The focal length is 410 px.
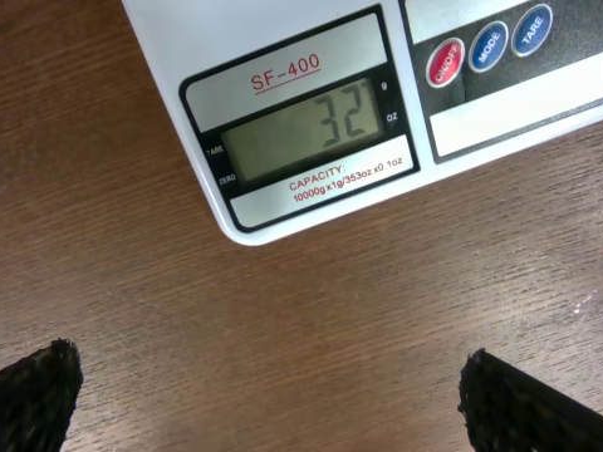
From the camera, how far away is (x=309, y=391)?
0.183m

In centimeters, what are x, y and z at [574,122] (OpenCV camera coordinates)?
(9.6, -3.7, 14.9)

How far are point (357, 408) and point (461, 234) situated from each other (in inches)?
3.57

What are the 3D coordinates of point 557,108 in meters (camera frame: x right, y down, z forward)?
(0.089, -0.041, 0.146)

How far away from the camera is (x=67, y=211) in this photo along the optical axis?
0.513 ft

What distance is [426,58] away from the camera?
0.445 ft

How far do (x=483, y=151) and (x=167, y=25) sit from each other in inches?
4.49

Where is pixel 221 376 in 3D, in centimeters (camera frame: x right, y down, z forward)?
(-3.5, 6.6, 17.8)

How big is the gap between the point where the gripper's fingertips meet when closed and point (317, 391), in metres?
0.098

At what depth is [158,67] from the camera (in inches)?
4.97

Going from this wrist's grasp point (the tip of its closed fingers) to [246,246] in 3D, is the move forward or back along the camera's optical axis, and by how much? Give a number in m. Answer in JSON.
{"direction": "forward", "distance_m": 0.071}

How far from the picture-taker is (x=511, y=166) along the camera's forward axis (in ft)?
0.546

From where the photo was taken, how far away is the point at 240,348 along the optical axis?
0.576 feet

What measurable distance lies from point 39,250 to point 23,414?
104 millimetres

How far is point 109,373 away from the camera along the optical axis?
174 mm

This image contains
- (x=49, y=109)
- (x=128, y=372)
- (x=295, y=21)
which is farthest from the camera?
(x=128, y=372)

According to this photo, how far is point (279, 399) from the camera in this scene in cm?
18.3

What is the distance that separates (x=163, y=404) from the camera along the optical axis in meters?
0.179

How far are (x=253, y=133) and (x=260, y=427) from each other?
0.133 meters

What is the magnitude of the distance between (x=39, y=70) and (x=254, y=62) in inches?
3.27

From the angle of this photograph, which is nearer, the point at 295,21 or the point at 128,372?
the point at 295,21

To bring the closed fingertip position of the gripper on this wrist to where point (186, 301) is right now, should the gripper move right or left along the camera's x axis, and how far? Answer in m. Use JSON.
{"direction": "left", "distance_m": 0.042}

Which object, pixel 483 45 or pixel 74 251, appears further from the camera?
pixel 74 251

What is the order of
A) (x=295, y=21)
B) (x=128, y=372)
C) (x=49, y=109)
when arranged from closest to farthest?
(x=295, y=21) < (x=49, y=109) < (x=128, y=372)

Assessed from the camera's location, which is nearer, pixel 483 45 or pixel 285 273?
pixel 483 45

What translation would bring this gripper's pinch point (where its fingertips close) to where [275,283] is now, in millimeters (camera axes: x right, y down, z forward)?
(-5, -10, 75)

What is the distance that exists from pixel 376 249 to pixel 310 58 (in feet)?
0.260
